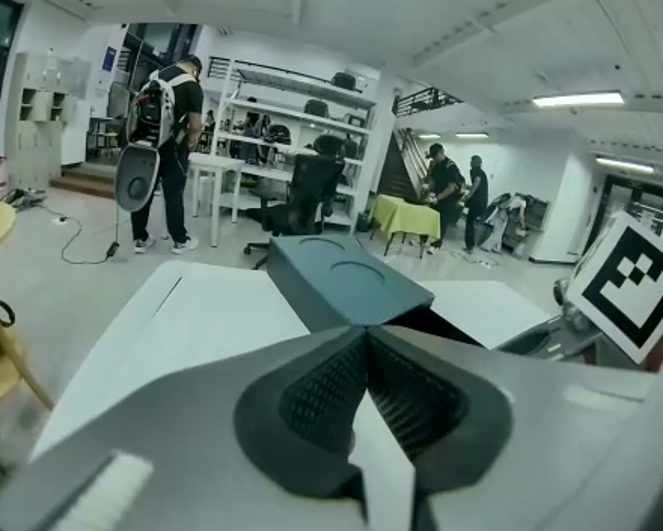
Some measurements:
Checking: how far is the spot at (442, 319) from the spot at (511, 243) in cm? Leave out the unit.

521

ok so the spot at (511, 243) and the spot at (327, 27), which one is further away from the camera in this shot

spot at (511, 243)

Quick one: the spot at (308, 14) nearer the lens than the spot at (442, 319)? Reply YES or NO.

NO

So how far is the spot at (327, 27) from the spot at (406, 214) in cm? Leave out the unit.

304

